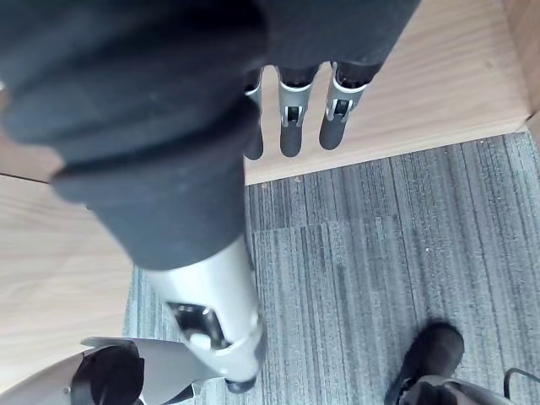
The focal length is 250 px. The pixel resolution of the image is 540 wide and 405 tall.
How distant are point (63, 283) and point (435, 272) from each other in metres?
0.727

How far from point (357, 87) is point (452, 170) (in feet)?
1.538

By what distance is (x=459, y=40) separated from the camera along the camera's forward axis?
1.364 feet

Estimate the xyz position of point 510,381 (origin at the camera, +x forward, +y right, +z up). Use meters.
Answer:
(0.387, 0.392, -0.268)

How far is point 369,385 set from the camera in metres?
0.472

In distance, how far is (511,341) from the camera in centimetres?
39.6

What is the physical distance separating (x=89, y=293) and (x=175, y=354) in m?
0.367

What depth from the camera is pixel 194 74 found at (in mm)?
48

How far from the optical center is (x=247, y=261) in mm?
110

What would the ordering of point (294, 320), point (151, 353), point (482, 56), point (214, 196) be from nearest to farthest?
point (214, 196) < point (151, 353) < point (482, 56) < point (294, 320)

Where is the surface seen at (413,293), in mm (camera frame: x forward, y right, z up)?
(464, 275, -148)

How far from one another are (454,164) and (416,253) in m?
0.178

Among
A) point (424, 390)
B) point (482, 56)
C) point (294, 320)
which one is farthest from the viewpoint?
point (294, 320)

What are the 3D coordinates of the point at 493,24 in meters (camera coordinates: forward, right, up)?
(0.395, 0.372, 0.302)

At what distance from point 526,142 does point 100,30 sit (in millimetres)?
618

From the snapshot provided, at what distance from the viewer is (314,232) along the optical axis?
21.84 inches

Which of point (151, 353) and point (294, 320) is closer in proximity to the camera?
point (151, 353)

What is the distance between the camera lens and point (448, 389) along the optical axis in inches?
8.71

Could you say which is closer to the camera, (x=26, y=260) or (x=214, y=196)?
(x=214, y=196)

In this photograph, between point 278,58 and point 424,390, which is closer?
point 278,58

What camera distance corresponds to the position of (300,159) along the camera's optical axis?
0.527m

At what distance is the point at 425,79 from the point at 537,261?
0.349 m

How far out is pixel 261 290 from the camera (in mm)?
587
